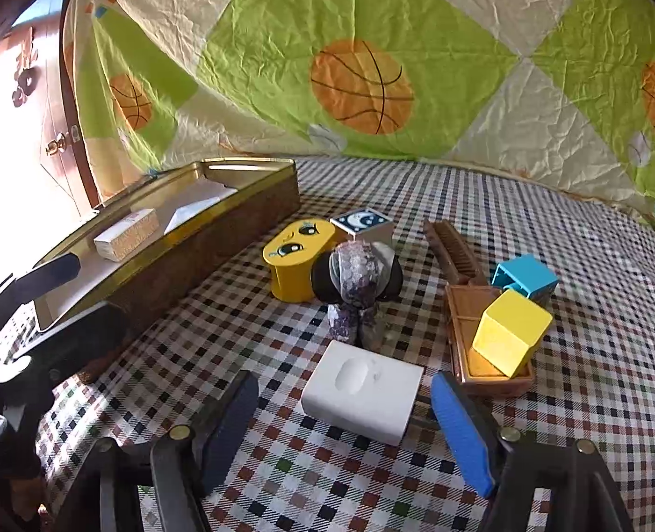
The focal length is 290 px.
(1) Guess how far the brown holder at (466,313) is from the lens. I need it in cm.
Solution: 14.7 cm
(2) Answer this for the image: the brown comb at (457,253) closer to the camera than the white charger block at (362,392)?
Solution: no
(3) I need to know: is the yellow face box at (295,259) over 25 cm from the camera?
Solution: no
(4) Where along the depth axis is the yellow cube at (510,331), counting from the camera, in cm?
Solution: 10.4 cm
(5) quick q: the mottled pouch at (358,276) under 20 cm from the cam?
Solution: yes
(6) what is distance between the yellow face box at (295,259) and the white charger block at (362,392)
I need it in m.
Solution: 0.093 m
